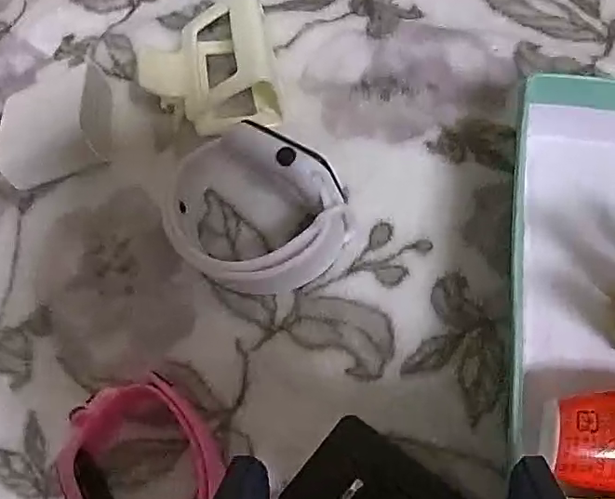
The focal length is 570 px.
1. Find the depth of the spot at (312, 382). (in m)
0.165 m
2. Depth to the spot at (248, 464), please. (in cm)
11.1 cm
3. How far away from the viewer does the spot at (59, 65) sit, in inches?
9.9 in
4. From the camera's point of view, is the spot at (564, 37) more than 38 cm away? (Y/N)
N
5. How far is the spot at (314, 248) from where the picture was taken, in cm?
16.3 cm
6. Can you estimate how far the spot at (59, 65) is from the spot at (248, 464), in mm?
224 mm
